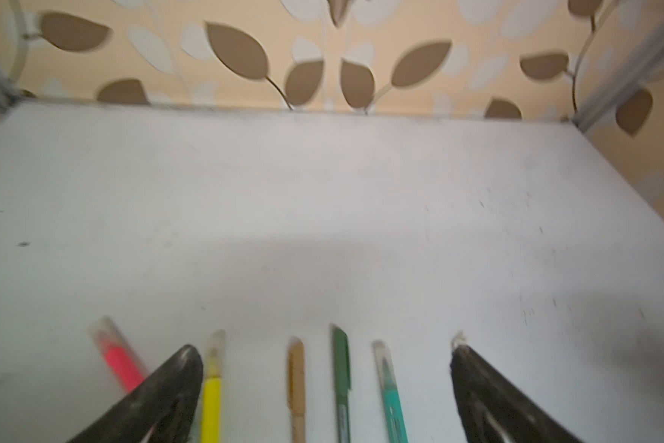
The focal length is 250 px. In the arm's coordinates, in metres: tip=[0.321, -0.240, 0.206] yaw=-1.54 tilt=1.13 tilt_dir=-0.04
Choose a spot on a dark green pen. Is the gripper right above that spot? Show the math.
Dark green pen: pixel (342, 366)
Going straight down, the gripper lands at: (299, 397)
Error right in the picture ≈ 0.043 m
Error up in the picture ≈ 0.026 m
Picture right, in the arm's axes = (cos(yaw), sin(yaw)) = (cos(-1.54), sin(-1.54)) = (0.031, -1.000)
Picture up, in the arm's axes = (-sin(yaw), cos(yaw)) = (1.000, 0.031)
Move = error right × picture right + error up × picture up = 0.043 × (0.031, -1.000) + 0.026 × (1.000, 0.031) = (0.027, -0.042) m
Target = tip + move = (0.321, -0.240) + (0.027, -0.042) = (0.348, -0.282) m
Distance to move = √(0.027² + (-0.042)²) = 0.050 m
Lined up (within 0.02 m)? 0.050 ≥ 0.02, so no
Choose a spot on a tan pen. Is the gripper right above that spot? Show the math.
Tan pen: pixel (297, 382)
Going straight down, the gripper lands at: (299, 397)
Error right in the picture ≈ -0.003 m
Error up in the picture ≈ 0.012 m
Picture right, in the arm's axes = (cos(yaw), sin(yaw)) = (cos(-1.54), sin(-1.54)) = (0.031, -1.000)
Picture up, in the arm's axes = (-sin(yaw), cos(yaw)) = (1.000, 0.031)
Move = error right × picture right + error up × picture up = -0.003 × (0.031, -1.000) + 0.012 × (1.000, 0.031) = (0.012, 0.003) m
Target = tip + move = (0.321, -0.240) + (0.012, 0.003) = (0.333, -0.237) m
Distance to move = √(0.012² + 0.003²) = 0.012 m
Lined up (within 0.02 m)? 0.012 < 0.02, so yes
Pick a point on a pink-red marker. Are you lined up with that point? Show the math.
Pink-red marker: pixel (120, 360)
Going straight down, the gripper lands at: (299, 397)
Error right in the picture ≈ -0.177 m
Error up in the picture ≈ 0.028 m
Picture right, in the arm's axes = (cos(yaw), sin(yaw)) = (cos(-1.54), sin(-1.54)) = (0.031, -1.000)
Picture up, in the arm's axes = (-sin(yaw), cos(yaw)) = (1.000, 0.031)
Move = error right × picture right + error up × picture up = -0.177 × (0.031, -1.000) + 0.028 × (1.000, 0.031) = (0.023, 0.178) m
Target = tip + move = (0.321, -0.240) + (0.023, 0.178) = (0.344, -0.062) m
Distance to move = √(0.023² + 0.178²) = 0.179 m
Lined up (within 0.02 m)? 0.179 ≥ 0.02, so no
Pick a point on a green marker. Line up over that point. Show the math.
Green marker: pixel (391, 391)
Going straight down, the gripper lands at: (299, 397)
Error right in the picture ≈ 0.094 m
Error up in the picture ≈ 0.006 m
Picture right, in the arm's axes = (cos(yaw), sin(yaw)) = (cos(-1.54), sin(-1.54)) = (0.031, -1.000)
Picture up, in the arm's axes = (-sin(yaw), cos(yaw)) = (1.000, 0.031)
Move = error right × picture right + error up × picture up = 0.094 × (0.031, -1.000) + 0.006 × (1.000, 0.031) = (0.009, -0.094) m
Target = tip + move = (0.321, -0.240) + (0.009, -0.094) = (0.330, -0.334) m
Distance to move = √(0.009² + (-0.094)²) = 0.094 m
Lined up before moving (within 0.02 m)? 0.094 ≥ 0.02, so no
